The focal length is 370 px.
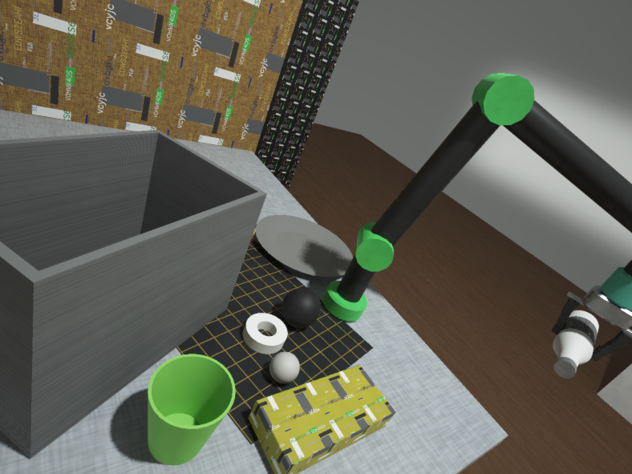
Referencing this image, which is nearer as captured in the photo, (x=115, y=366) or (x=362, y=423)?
(x=115, y=366)

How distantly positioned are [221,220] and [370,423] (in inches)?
12.65

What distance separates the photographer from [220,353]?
20.84 inches

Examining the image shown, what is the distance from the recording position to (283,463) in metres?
0.403

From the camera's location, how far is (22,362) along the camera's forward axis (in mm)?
292

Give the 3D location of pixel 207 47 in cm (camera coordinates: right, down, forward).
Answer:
(-30.3, -52.7, 102.9)

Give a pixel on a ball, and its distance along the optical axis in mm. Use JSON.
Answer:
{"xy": [284, 367], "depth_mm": 503}

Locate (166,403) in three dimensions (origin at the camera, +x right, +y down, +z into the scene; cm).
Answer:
(-16.8, 18.7, 41.4)

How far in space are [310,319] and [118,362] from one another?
11.44 inches

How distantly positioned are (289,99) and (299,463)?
2.037 m

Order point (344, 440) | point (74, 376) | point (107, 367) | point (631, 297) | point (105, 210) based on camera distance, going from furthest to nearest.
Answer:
point (631, 297) → point (105, 210) → point (344, 440) → point (107, 367) → point (74, 376)

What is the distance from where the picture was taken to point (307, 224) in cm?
94.2

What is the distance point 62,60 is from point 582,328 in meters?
1.271

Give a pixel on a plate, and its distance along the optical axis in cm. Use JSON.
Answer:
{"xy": [304, 245], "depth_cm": 86.8}

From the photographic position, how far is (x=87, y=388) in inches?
14.60

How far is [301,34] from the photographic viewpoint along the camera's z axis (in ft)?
6.416

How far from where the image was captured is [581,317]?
737mm

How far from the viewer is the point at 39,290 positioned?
10.05 inches

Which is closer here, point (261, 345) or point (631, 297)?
point (261, 345)

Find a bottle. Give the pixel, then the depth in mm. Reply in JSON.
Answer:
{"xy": [575, 342], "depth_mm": 649}

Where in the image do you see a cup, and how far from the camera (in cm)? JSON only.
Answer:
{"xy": [188, 403], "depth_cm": 43.0}
